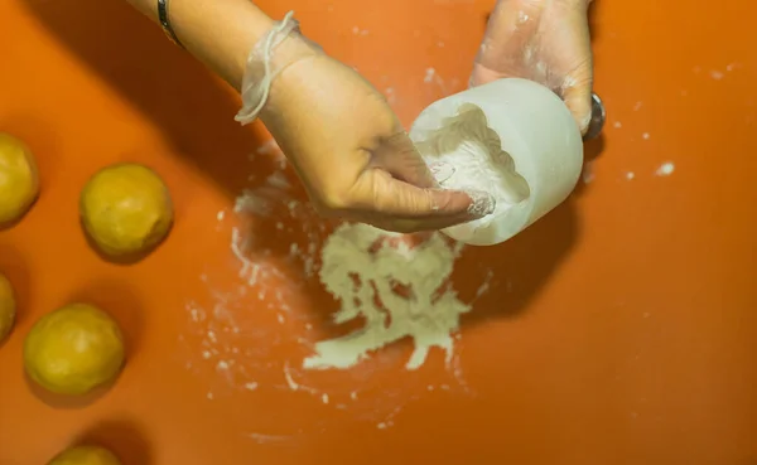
[request] What does the small yellow dough ball seen at (73, 349) measure across? A rough figure will do. Tell me briefly.
[reply] roughly 60 mm
[request] Let me know the depth of the small yellow dough ball seen at (73, 349). A rough figure will do. Answer in a sentence.
[reply] I'd estimate 601 mm.
